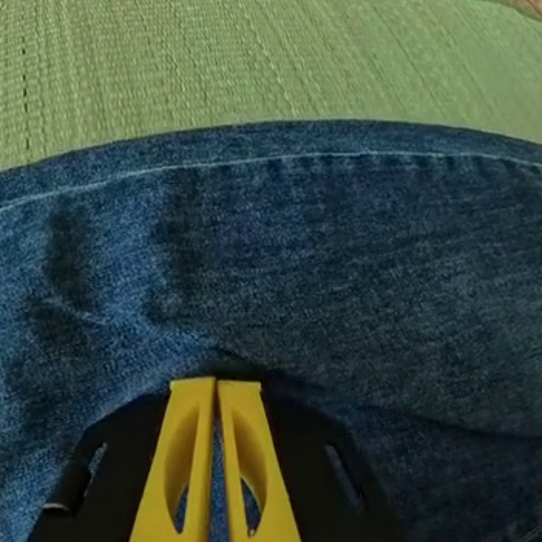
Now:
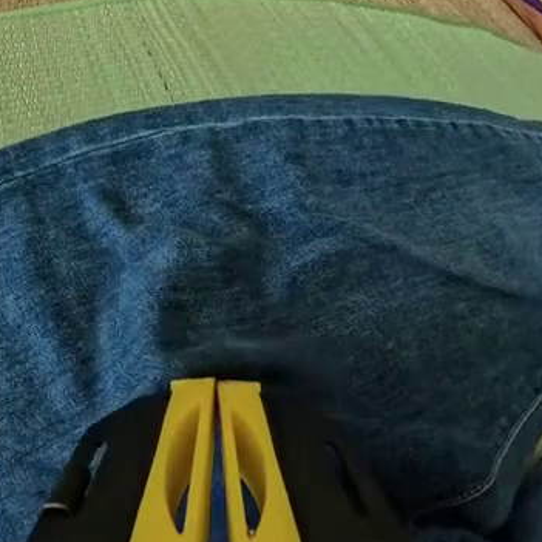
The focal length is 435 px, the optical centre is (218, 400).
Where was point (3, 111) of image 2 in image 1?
out of view
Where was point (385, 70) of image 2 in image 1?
[347, 54]
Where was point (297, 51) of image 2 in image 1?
[221, 36]
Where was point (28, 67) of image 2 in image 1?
out of view
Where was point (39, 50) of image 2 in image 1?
out of view
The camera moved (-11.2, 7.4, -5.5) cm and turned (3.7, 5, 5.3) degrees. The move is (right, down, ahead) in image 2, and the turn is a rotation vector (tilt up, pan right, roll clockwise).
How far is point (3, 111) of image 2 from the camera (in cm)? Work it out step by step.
Same point in image 1: out of view, so can't triangulate
Estimated depth ≈ 24.3 cm
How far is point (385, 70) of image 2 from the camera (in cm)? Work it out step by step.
Same point in image 1: (347, 54)
Lens distortion: too large to triangulate
Estimated depth ≈ 32.9 cm
